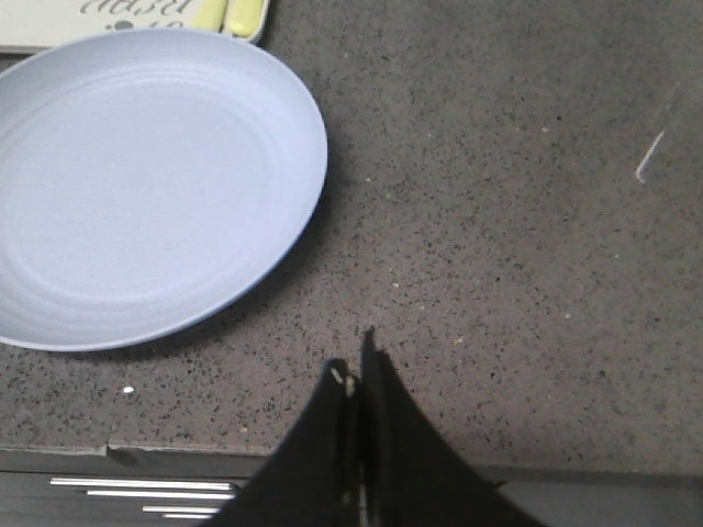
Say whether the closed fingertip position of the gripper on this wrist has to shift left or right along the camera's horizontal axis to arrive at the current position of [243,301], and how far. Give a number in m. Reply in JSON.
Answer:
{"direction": "left", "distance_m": 0.058}

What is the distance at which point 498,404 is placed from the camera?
254mm

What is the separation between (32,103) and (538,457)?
1.162 ft

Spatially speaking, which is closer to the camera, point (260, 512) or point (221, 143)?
point (260, 512)

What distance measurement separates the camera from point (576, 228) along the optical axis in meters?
0.304

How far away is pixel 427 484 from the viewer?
0.226 ft

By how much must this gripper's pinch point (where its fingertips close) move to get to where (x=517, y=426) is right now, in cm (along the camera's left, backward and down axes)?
(-7.5, -13.2, 4.8)

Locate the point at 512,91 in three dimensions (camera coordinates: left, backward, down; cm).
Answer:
(-10.9, -36.1, -10.6)

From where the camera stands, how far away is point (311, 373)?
0.263m

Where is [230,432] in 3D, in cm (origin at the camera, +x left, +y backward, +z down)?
(5.4, -24.9, 8.3)

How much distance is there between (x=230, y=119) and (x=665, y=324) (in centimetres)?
27.3

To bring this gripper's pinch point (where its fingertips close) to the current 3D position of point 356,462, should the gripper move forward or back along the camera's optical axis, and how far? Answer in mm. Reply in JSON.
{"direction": "back", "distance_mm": 25}

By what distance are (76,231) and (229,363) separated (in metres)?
0.123

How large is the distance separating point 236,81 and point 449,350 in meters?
0.216

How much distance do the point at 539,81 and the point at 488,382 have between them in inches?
8.46

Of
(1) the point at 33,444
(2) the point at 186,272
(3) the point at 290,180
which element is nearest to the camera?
(1) the point at 33,444

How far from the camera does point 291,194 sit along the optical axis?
30.5 cm

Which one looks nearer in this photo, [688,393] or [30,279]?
[688,393]

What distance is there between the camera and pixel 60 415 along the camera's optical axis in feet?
0.837

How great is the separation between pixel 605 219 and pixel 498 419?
0.444 ft

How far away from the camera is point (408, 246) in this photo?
0.300m

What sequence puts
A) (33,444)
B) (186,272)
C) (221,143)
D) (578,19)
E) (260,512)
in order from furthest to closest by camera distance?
(578,19), (221,143), (186,272), (33,444), (260,512)

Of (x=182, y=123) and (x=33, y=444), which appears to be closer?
(x=33, y=444)

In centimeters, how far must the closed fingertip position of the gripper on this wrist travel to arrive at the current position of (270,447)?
14.7

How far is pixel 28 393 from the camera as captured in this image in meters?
0.262

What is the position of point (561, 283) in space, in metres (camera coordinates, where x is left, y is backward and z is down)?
(-0.113, -0.286, 0.017)

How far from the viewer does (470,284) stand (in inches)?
11.28
